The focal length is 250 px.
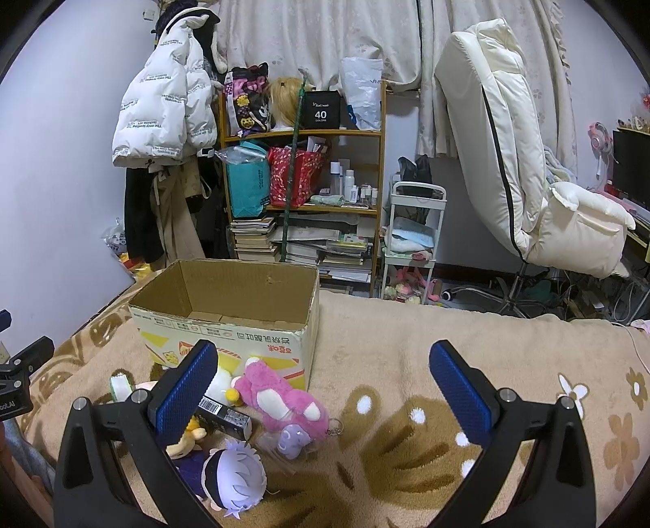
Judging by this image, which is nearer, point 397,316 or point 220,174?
point 397,316

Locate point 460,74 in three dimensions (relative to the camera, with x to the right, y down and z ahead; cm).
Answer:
(42.2, -60.3, 50.9)

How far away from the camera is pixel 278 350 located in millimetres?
255

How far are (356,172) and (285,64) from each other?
0.66 metres

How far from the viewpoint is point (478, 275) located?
1266 mm

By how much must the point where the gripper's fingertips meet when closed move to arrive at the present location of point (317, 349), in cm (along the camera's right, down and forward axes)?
(-1.1, 8.5, 24.2)

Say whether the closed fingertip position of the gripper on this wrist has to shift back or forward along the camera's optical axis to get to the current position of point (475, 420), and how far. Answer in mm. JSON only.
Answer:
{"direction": "back", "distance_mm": 70}

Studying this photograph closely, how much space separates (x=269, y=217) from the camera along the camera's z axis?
3.588ft

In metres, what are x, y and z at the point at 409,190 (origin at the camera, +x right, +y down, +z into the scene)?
(0.292, -0.270, 0.793)

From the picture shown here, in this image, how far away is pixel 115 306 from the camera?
0.46m

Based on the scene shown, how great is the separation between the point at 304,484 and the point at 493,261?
4.847ft

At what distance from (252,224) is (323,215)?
320 millimetres

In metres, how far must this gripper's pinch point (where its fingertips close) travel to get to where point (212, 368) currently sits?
0.06

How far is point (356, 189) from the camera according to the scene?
3.459 feet

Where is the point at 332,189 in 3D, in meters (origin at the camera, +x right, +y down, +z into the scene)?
(0.038, -0.354, 1.062)

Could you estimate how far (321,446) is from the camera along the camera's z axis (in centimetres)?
23.3

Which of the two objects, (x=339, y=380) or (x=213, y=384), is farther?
(x=339, y=380)

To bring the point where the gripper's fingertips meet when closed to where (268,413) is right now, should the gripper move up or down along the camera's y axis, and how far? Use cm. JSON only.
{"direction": "down", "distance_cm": 12.1}

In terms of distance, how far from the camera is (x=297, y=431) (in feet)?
0.71

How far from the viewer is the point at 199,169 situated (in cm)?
104.8

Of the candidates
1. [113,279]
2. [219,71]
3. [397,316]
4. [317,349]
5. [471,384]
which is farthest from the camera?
[113,279]

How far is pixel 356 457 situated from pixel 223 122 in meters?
1.17

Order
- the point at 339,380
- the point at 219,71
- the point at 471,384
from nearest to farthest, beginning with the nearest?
the point at 471,384
the point at 339,380
the point at 219,71

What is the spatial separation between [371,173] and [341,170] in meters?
0.18

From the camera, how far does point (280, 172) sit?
3.198 feet

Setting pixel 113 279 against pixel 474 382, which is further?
pixel 113 279

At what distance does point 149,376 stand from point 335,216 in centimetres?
96.2
